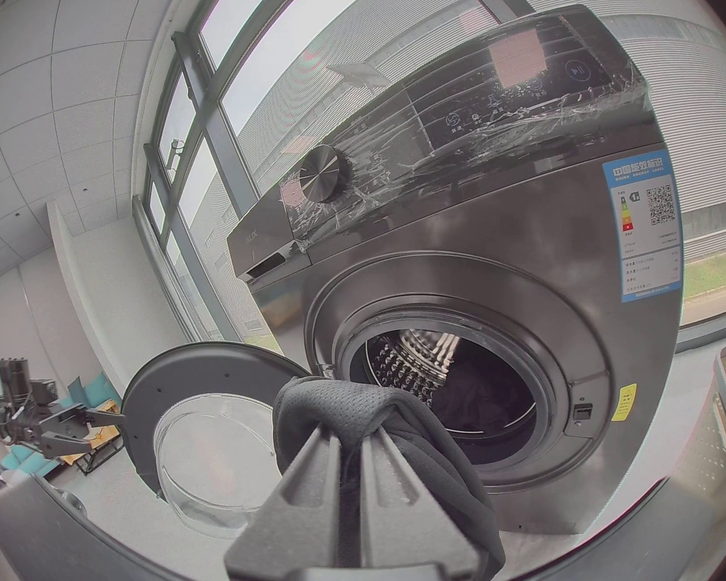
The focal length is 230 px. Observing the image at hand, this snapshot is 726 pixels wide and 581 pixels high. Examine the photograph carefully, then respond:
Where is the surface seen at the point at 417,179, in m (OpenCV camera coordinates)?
(0.046, -0.093, 0.181)

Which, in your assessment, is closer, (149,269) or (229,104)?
(229,104)

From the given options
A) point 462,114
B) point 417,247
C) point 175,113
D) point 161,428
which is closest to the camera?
point 462,114

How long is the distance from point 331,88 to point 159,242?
11.892ft

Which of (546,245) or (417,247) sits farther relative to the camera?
(417,247)

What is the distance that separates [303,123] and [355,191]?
1.023 metres

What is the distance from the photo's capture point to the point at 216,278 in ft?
6.787

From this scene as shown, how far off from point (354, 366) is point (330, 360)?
0.043 metres

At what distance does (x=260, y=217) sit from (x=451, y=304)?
289mm

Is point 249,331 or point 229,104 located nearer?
point 229,104

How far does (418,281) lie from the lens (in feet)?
0.780

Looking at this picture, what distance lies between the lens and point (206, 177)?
1.514 m

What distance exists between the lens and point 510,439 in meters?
0.294

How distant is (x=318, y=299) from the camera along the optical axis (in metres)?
0.326

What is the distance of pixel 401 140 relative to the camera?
176 millimetres

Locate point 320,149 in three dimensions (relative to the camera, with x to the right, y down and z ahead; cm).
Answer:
(-4.2, -14.7, 21.6)

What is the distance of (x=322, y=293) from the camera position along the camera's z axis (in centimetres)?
31.6

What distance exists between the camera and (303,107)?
88.6 centimetres

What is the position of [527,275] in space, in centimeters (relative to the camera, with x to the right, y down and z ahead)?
(14.0, -1.3, 17.4)

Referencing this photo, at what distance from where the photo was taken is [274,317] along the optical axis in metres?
0.414

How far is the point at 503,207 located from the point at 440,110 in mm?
91

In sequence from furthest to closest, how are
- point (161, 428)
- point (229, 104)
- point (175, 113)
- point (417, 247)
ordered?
point (175, 113) → point (229, 104) → point (161, 428) → point (417, 247)

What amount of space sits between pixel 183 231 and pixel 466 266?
2916 mm
